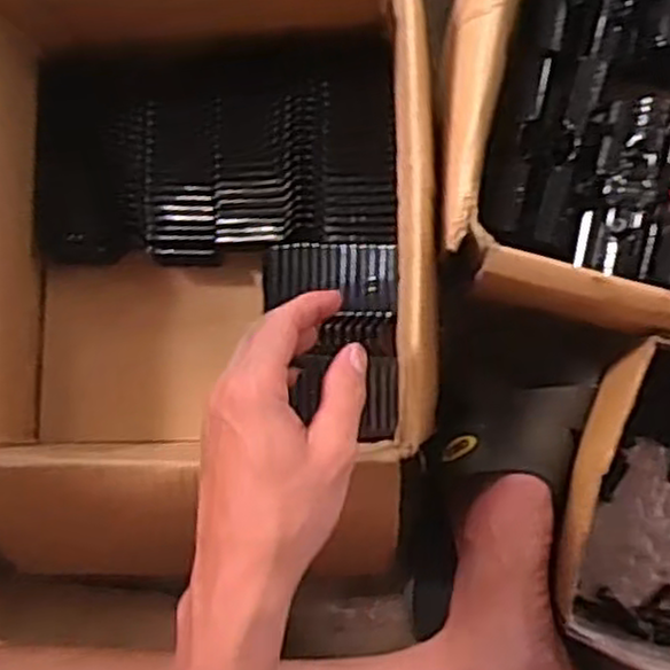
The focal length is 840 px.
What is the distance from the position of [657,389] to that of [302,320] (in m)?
0.296

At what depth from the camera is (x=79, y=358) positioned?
64.4 centimetres

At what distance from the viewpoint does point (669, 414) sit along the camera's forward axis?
23.30 inches

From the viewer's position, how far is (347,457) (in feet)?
1.290

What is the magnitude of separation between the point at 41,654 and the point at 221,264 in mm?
293

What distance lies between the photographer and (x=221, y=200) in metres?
0.613

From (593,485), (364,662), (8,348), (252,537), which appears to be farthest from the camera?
(8,348)

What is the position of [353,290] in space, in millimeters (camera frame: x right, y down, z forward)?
(13, -32, 598)

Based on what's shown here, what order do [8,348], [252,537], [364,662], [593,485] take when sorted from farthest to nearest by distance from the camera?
[8,348]
[593,485]
[364,662]
[252,537]

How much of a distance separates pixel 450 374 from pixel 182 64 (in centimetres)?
30.2

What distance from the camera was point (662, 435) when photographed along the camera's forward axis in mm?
597

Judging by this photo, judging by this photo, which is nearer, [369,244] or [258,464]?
[258,464]

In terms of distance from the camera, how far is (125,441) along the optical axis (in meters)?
0.644

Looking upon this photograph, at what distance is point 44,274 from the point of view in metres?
0.633

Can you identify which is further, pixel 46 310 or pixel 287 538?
pixel 46 310

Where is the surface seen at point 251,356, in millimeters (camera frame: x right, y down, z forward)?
(-39, 9, 394)

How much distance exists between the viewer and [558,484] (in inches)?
21.97

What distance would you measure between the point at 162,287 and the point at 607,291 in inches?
12.82

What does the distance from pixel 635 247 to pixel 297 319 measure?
9.82 inches

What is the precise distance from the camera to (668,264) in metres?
0.514

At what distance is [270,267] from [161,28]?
195mm

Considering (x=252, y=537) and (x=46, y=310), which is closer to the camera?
(x=252, y=537)

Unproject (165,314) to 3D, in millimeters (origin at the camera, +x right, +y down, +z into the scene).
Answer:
(-128, -16, 639)
